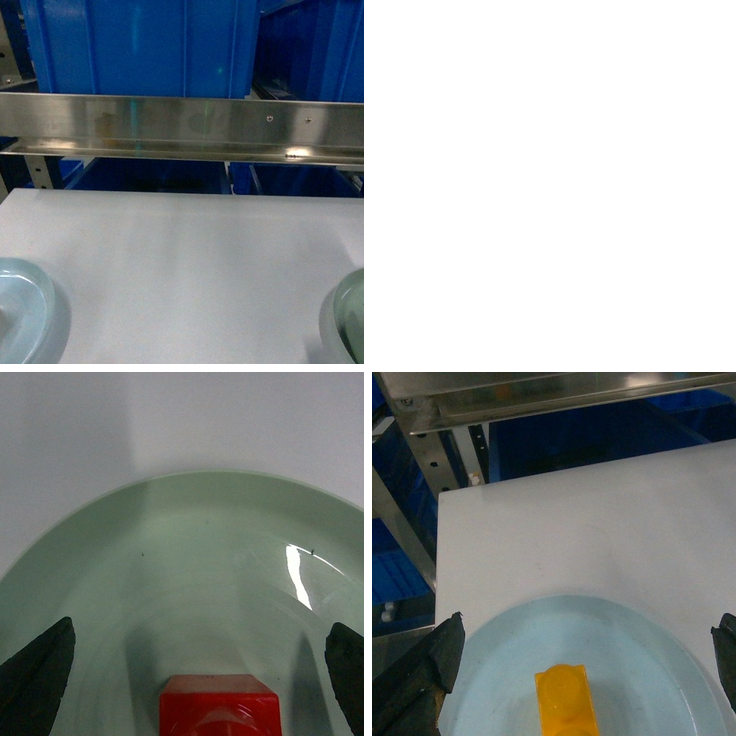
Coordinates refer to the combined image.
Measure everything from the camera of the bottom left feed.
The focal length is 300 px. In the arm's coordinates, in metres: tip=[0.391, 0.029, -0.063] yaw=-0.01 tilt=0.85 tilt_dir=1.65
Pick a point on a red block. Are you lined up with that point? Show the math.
Red block: at (220, 705)
Where the gripper would land if lowered straight down: (199, 633)
Error right in the image ~ 0.005 m
Error up in the image ~ -0.022 m
Image right, in the arm's axes = (cos(yaw), sin(yaw)) = (cos(-0.01), sin(-0.01)) = (1.000, -0.010)
Image up, in the arm's axes = (-sin(yaw), cos(yaw)) = (0.010, 1.000)
Move = error right * image right + error up * image up = 0.005 * (1.000, -0.010) + (-0.022) * (0.010, 1.000) = (0.005, -0.022) m
Target = tip + move = (0.391, 0.029) + (0.005, -0.022) = (0.396, 0.007) m
Distance to move = sqrt(0.005**2 + (-0.022)**2) = 0.023 m
Lined up (within 0.02 m)? 0.023 >= 0.02, so no
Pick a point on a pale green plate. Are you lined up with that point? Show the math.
Pale green plate: at (228, 540)
Where the gripper would land if lowered straight down: (199, 633)
Error right in the image ~ 0.013 m
Error up in the image ~ 0.038 m
Image right, in the arm's axes = (cos(yaw), sin(yaw)) = (cos(-0.01), sin(-0.01)) = (1.000, -0.010)
Image up, in the arm's axes = (-sin(yaw), cos(yaw)) = (0.010, 1.000)
Move = error right * image right + error up * image up = 0.013 * (1.000, -0.010) + 0.038 * (0.010, 1.000) = (0.013, 0.038) m
Target = tip + move = (0.391, 0.029) + (0.013, 0.038) = (0.404, 0.067) m
Distance to move = sqrt(0.013**2 + 0.038**2) = 0.040 m
Lined up (within 0.02 m)? 0.040 >= 0.02, so no
